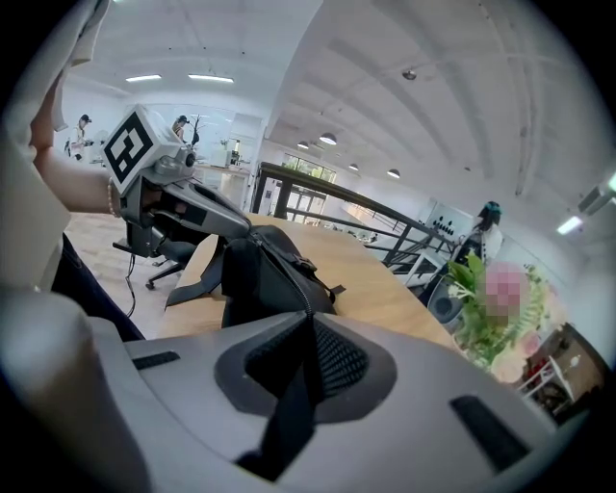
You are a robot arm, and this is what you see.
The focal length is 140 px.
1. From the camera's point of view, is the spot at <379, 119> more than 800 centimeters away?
No.
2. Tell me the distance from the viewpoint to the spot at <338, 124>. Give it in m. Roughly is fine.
4.16 meters.
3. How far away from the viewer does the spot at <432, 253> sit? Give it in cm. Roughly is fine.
174 centimeters.
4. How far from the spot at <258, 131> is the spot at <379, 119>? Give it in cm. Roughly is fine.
384 centimeters.
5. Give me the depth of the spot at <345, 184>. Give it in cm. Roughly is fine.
654 centimeters.
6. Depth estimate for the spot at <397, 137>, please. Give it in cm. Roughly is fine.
374 centimeters.
